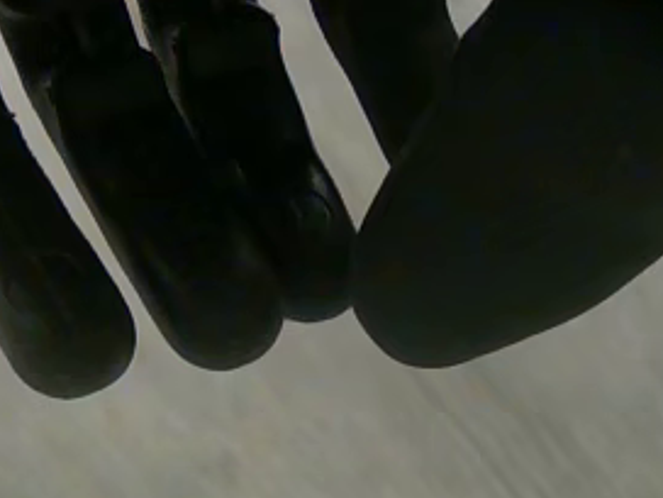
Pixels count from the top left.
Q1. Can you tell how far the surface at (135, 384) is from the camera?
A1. About 21.7 in.

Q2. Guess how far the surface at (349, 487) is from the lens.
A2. About 21.3 in.

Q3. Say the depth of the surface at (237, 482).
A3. About 21.0 in.

